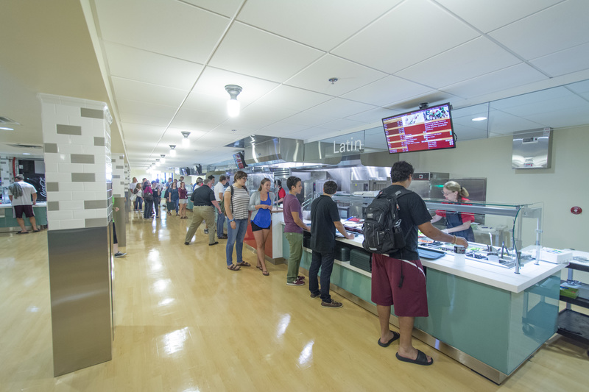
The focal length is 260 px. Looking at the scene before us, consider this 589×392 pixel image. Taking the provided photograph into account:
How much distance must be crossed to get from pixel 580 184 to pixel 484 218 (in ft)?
8.83

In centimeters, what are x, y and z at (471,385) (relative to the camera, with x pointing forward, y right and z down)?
(207, 143, 153)

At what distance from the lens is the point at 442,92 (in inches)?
128

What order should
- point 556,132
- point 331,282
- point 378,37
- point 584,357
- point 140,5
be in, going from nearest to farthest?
point 140,5
point 378,37
point 584,357
point 331,282
point 556,132

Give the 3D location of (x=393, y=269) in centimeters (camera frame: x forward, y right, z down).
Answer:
(233, 90, 67)

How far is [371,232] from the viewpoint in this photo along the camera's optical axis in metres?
2.31

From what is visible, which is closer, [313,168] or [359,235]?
[359,235]

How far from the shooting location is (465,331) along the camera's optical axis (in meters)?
2.26

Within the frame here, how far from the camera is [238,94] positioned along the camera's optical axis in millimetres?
3283

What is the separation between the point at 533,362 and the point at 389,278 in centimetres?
147

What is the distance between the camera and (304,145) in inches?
277

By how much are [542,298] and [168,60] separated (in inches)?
162

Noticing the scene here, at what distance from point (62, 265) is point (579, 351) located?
483 cm

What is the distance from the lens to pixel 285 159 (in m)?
6.69

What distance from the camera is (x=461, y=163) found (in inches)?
231

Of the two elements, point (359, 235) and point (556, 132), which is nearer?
point (359, 235)

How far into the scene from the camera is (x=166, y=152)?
9.62 m

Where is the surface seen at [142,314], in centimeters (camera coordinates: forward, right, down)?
(313, -185, 145)

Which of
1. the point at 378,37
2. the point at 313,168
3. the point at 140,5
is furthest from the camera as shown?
the point at 313,168

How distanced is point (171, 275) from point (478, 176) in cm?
646

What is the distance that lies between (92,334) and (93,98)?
211 centimetres

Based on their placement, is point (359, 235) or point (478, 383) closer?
point (478, 383)

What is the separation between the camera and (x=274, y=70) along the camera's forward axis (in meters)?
2.61
